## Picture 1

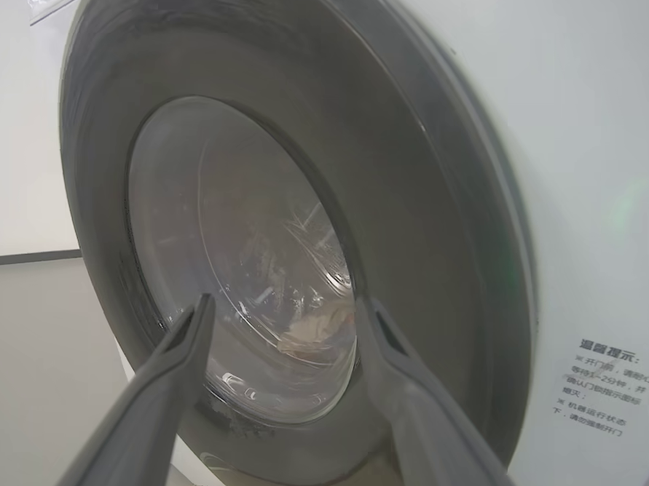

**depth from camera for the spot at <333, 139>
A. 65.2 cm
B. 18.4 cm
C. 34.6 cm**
B

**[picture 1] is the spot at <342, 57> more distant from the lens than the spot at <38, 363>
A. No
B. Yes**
A

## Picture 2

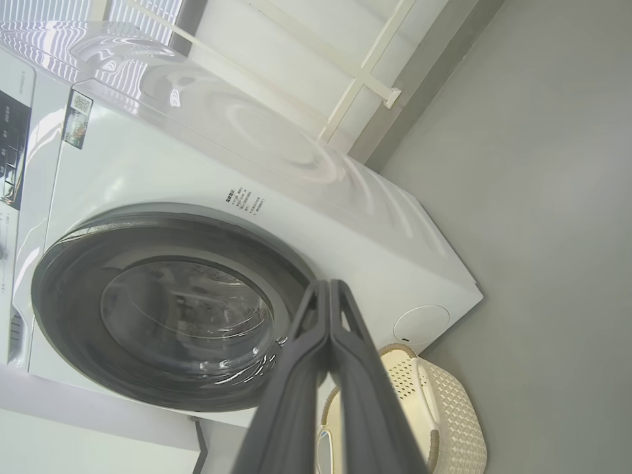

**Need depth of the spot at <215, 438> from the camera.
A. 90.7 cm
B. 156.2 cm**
B

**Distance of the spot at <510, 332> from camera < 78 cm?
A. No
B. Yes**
B

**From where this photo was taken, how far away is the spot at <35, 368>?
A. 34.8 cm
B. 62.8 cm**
B

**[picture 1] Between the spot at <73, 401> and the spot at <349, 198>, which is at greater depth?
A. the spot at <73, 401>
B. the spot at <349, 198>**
A

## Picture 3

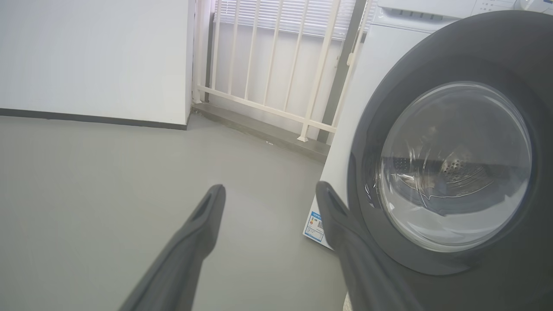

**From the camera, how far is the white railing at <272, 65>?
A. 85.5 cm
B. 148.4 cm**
B

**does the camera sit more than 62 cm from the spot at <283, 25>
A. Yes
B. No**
A

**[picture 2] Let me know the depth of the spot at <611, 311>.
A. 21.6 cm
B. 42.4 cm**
B

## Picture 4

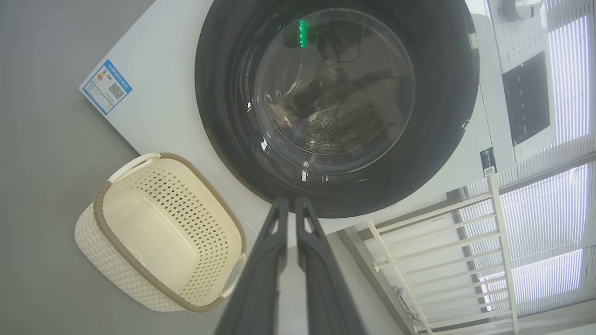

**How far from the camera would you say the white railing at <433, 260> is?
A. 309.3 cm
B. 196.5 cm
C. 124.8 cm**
B

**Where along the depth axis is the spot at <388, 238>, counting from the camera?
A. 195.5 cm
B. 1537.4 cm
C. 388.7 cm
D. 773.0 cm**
A

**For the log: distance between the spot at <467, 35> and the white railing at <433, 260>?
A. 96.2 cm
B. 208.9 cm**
B

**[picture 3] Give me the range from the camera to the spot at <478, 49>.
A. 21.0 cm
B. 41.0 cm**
B

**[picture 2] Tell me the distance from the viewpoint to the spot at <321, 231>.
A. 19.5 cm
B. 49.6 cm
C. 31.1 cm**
B

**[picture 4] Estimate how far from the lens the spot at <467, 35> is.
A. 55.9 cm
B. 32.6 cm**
B

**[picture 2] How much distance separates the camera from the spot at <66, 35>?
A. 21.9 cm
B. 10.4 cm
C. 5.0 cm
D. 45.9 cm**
D

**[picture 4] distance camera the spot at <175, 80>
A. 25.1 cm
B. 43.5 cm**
B

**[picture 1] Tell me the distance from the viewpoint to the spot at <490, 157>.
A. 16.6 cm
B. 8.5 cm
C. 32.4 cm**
A

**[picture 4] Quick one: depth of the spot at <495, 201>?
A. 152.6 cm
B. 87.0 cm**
A

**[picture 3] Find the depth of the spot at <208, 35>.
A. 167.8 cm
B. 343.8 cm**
A

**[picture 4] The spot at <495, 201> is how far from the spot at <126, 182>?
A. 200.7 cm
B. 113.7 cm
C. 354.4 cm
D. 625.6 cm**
A

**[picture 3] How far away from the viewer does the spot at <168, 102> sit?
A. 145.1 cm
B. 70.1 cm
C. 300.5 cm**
A

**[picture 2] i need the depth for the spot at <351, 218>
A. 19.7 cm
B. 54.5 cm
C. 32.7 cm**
B

